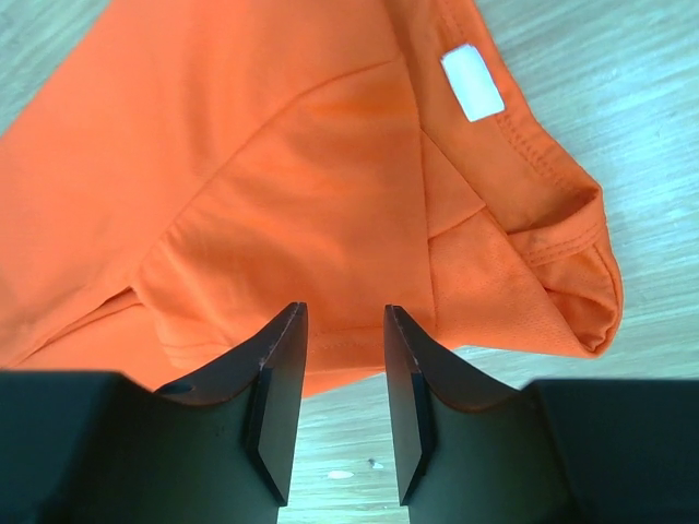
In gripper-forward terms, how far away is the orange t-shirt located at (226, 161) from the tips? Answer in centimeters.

8

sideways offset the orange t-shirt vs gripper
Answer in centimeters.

6 to the left

